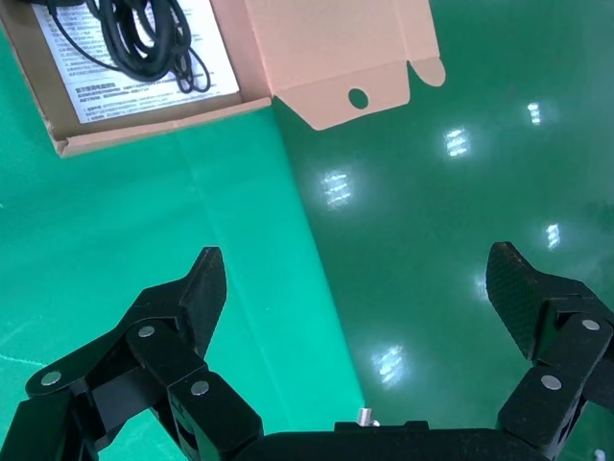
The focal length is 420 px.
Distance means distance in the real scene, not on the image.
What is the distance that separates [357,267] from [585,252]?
1.928ft

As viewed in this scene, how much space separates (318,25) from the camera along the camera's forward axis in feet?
1.32

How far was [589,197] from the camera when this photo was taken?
810mm

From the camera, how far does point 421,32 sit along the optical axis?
47.5cm

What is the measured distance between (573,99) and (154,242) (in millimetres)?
768

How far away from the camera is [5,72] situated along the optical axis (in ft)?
1.05

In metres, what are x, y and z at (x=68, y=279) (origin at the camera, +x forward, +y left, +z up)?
(0.343, 0.190, -0.039)

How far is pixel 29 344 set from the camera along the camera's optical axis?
1.075 feet

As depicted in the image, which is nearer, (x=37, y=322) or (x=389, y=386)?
(x=37, y=322)

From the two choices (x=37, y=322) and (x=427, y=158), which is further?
(x=427, y=158)

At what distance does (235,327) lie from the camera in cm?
42.2

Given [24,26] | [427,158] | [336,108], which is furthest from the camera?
[427,158]

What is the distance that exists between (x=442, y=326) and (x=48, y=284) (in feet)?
1.59

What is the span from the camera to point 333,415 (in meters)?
0.49

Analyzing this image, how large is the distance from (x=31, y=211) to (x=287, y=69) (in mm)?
243

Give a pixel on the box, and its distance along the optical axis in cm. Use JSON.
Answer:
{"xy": [159, 129], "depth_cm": 34.2}

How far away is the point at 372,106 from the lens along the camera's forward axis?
0.44 metres

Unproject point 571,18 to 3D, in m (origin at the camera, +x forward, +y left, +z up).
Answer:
(0.707, -0.464, 0.371)
